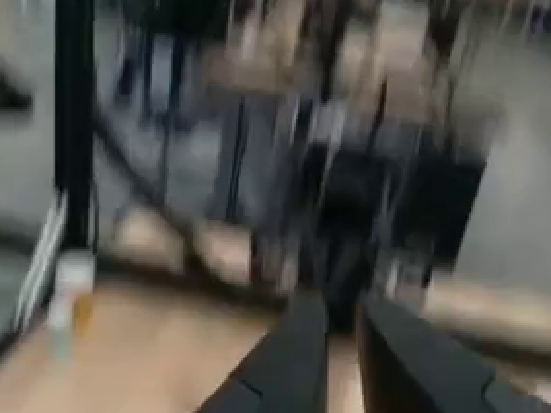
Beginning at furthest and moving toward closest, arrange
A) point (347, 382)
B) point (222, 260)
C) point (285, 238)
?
point (222, 260)
point (347, 382)
point (285, 238)

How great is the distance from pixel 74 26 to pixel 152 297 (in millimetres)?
343

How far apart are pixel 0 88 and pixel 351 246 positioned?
572 mm

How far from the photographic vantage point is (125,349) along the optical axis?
72.7cm

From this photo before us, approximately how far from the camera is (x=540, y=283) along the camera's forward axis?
7.498 feet

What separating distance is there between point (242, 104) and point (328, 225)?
124.7 centimetres

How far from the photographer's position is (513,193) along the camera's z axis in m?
2.99

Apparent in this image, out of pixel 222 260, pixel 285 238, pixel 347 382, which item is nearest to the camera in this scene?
pixel 285 238

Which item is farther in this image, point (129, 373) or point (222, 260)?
point (222, 260)

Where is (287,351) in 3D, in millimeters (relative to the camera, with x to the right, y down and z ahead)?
(2, 19, 81)

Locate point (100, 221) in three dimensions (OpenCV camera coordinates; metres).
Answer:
(-0.244, 0.020, 0.887)

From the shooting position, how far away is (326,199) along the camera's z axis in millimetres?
659

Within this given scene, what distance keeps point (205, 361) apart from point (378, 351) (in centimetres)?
66.3

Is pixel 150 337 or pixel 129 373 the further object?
pixel 150 337

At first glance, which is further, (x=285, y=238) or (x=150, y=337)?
(x=150, y=337)

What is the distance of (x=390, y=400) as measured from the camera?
88mm

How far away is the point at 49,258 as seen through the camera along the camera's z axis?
77.3cm

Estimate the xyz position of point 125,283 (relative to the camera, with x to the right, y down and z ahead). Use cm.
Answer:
(-19.7, 10.1, 83.9)

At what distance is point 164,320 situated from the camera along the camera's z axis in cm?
78.3

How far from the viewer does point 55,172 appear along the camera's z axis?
758 mm

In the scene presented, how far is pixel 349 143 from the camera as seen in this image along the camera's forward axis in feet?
2.26

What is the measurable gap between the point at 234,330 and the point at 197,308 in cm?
6.2

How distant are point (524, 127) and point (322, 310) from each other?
161.73 inches
